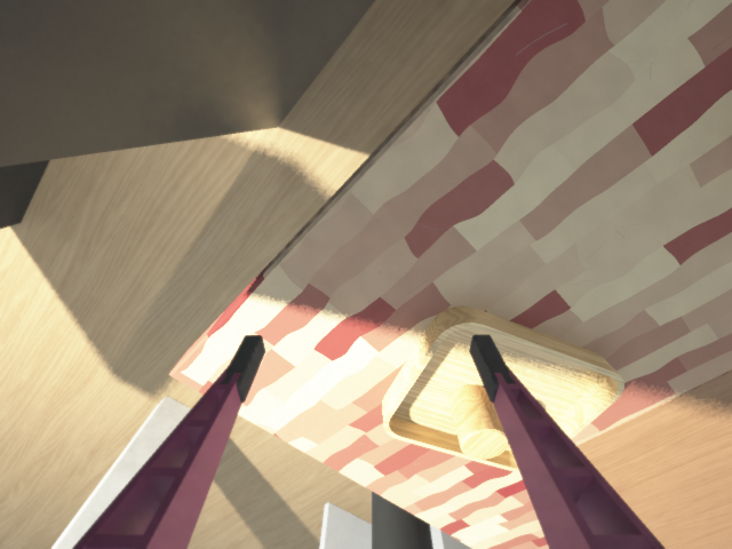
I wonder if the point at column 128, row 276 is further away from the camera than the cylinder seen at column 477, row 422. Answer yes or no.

yes

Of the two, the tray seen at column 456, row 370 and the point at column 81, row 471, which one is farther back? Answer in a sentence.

Comparing the point at column 81, row 471 and the tray seen at column 456, row 370, the more distant object is the point at column 81, row 471.

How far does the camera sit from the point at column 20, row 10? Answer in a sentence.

The z-distance from the camera to the point at column 20, row 10 is 176 mm.

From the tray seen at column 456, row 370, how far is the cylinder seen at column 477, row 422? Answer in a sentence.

The cylinder seen at column 477, row 422 lies at a distance from the tray seen at column 456, row 370 of about 34 mm.

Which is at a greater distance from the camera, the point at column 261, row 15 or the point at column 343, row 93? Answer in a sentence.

In terms of distance to the camera, between the point at column 261, row 15 and the point at column 343, row 93 the larger belongs to the point at column 343, row 93.

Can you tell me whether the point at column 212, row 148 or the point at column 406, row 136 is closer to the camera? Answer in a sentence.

In this photo, of the point at column 212, row 148 and the point at column 406, row 136, the one closer to the camera is the point at column 406, row 136.

